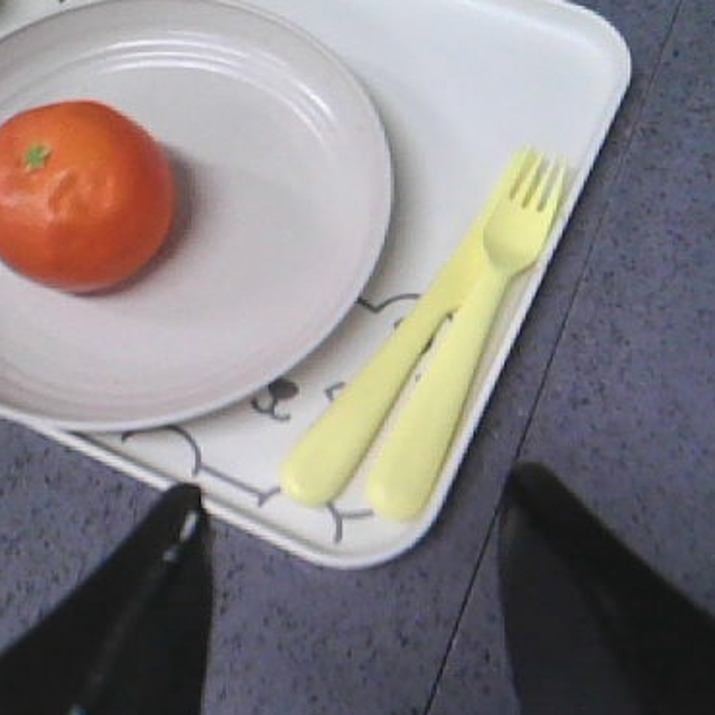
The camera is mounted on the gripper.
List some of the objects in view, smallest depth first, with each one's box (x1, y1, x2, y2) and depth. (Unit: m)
yellow fork: [367, 153, 562, 520], 0.326 m
yellow knife: [280, 153, 526, 506], 0.330 m

